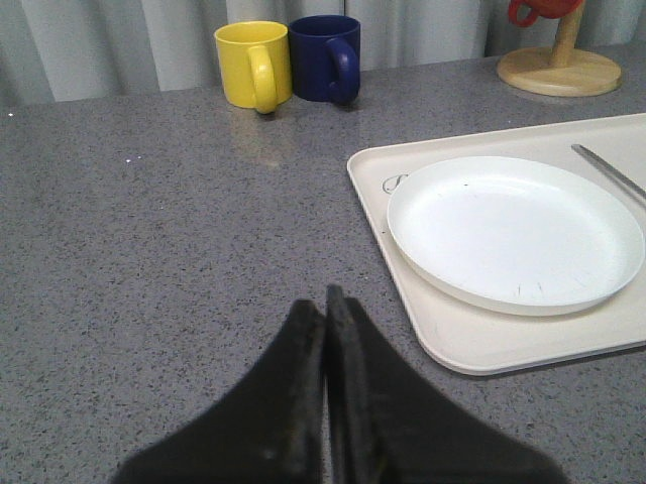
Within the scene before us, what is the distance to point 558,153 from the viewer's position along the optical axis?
50.5 centimetres

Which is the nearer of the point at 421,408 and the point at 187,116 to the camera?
the point at 421,408

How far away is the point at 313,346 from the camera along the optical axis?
0.10 m

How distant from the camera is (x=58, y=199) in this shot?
1.553 ft

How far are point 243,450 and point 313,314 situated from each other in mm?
50

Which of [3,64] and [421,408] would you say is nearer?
[421,408]

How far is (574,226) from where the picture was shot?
0.41 meters

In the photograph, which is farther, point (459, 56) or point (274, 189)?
point (459, 56)

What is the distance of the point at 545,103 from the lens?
60.1cm

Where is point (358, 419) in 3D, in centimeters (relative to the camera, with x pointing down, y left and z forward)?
(3.1, -0.5, 7.6)

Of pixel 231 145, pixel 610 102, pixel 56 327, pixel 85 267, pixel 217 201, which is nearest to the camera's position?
pixel 56 327

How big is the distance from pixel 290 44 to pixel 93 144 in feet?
0.84

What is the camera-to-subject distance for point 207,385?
30.3cm

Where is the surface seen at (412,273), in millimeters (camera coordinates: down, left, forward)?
(41, -67, 372)

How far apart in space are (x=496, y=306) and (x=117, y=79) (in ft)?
1.92

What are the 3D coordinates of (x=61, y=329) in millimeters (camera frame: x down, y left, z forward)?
(75, 181, 343)

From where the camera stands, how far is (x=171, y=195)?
18.59 inches

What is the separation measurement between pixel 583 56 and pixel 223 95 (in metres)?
0.49

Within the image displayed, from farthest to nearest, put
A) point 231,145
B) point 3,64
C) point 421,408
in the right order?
point 3,64 → point 231,145 → point 421,408

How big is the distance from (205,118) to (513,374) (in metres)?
0.46

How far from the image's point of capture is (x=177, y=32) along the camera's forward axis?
2.099ft

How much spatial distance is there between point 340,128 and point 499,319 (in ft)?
1.01

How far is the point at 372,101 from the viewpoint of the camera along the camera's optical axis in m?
0.63
